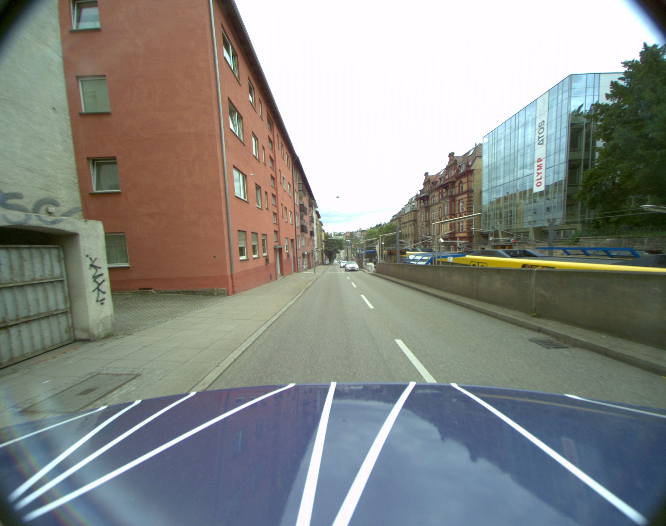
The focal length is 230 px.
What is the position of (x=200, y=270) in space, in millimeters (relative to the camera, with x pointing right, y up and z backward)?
(-5315, -172, -9316)

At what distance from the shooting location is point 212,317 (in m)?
6.78

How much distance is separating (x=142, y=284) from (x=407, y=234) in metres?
74.7

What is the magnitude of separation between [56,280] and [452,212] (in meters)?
51.4

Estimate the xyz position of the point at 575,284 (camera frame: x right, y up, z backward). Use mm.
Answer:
(4356, -341, -4216)

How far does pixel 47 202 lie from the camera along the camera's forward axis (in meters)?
3.56

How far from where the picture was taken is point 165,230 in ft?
30.1

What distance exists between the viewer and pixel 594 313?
12.9 ft

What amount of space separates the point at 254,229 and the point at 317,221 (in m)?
54.7

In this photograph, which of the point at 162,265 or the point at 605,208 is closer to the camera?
the point at 162,265

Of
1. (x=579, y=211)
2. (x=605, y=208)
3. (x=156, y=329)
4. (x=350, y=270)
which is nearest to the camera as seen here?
(x=156, y=329)

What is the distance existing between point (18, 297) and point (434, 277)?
11.4 metres

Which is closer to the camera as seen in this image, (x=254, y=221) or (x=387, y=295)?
(x=387, y=295)

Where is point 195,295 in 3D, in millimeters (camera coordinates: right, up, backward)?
(-5505, -1178, -9304)

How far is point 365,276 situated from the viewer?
75.8 ft

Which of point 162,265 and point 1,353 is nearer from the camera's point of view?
point 1,353

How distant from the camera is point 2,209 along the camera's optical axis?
3.06 metres

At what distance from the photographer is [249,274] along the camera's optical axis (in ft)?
39.0

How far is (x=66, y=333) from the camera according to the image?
3.96 meters

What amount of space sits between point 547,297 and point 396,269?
1197 centimetres

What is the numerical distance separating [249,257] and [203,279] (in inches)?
115

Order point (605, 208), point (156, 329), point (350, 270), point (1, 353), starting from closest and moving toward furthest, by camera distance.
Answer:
point (1, 353) < point (156, 329) < point (605, 208) < point (350, 270)

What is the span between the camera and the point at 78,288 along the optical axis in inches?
155
